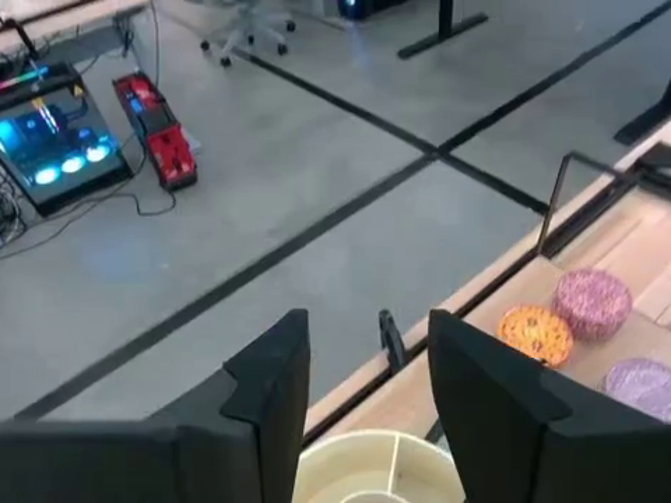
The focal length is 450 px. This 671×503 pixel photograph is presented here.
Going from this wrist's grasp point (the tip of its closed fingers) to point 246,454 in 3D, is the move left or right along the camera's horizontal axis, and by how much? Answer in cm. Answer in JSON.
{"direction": "left", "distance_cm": 1.9}

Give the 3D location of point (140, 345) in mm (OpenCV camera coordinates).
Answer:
(-722, 349, 1655)

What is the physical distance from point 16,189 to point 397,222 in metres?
1.907

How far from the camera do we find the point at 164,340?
1.664 m

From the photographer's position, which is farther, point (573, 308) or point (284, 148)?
point (284, 148)

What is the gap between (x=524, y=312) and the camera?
0.433 meters

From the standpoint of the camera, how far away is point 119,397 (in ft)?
4.986

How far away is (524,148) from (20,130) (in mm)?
2221

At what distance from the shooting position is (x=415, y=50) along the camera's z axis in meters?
3.009

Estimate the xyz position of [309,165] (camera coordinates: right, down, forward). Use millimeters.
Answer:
(-134, -438, 2314)

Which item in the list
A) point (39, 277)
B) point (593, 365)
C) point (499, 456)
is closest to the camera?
point (499, 456)

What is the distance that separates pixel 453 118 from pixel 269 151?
997mm

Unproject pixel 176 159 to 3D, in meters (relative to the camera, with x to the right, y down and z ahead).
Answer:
(-0.763, -0.440, 2.162)

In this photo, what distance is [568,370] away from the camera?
42.5 centimetres

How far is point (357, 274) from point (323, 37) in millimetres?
2393

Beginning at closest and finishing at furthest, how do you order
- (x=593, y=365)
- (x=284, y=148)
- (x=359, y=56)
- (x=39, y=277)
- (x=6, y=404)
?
1. (x=593, y=365)
2. (x=6, y=404)
3. (x=39, y=277)
4. (x=284, y=148)
5. (x=359, y=56)

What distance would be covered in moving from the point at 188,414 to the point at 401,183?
2119mm

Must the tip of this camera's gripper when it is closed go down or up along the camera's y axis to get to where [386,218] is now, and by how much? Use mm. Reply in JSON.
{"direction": "up", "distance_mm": 163}

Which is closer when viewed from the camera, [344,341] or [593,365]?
[593,365]

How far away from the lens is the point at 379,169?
2.212m

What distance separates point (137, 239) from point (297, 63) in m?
1.781

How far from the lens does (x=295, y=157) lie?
7.827 feet

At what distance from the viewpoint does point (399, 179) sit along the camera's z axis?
2150mm

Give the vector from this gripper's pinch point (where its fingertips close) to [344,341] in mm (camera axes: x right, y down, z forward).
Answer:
(21, 288, 1436)

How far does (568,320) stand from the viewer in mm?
437

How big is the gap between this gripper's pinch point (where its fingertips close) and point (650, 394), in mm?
369
